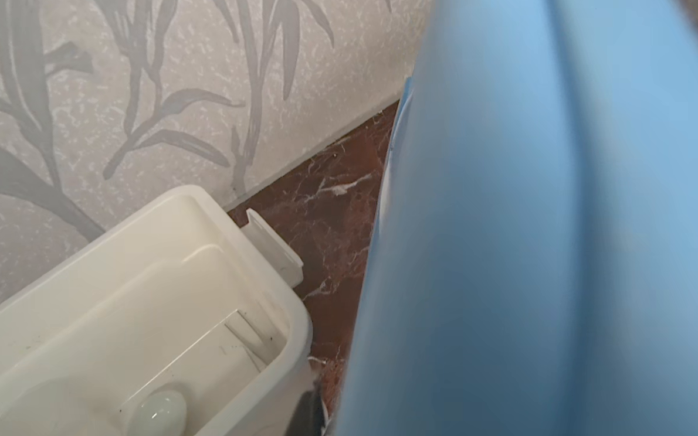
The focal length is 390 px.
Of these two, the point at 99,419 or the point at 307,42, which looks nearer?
the point at 99,419

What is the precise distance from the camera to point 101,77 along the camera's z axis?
0.477 metres

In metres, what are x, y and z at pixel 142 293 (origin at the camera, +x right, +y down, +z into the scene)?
(-0.211, 0.071, 0.408)

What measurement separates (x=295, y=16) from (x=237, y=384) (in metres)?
0.475

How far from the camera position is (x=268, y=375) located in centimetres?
25.1

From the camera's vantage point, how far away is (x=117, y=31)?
0.463m

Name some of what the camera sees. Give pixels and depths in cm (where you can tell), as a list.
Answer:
- lid [579, 266]
- small white round dish [155, 433]: 42.6 cm

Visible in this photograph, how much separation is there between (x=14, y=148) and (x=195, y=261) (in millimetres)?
262

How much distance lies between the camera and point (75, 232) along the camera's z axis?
549 millimetres

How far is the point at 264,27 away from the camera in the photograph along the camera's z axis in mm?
562

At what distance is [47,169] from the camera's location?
49.2 cm

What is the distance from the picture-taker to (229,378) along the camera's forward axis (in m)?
0.443

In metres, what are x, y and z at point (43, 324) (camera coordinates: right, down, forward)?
(-0.280, 0.090, 0.367)

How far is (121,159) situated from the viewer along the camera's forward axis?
53.8 centimetres

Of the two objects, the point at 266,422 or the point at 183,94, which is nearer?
the point at 266,422

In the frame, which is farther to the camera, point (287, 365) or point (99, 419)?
point (99, 419)

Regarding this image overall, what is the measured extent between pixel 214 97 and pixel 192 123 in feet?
0.155

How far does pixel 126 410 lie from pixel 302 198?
1.064 feet
